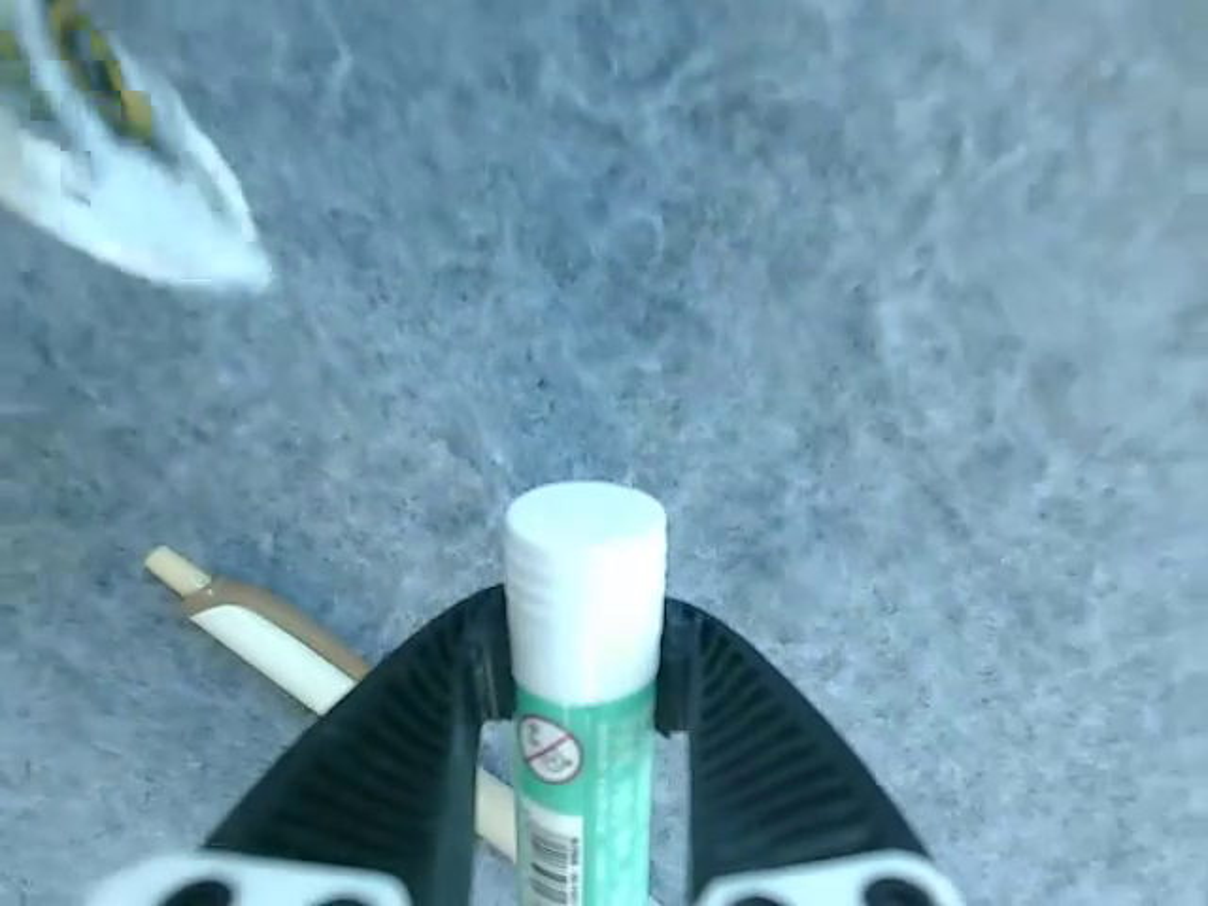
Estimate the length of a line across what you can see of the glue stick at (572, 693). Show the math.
Physical size: about 1.9 cm
Edges: (518, 693), (654, 693)
Apparent size = 654 - 518 = 136 px
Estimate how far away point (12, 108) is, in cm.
15.1
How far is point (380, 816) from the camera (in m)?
0.08
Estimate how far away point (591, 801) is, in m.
0.12
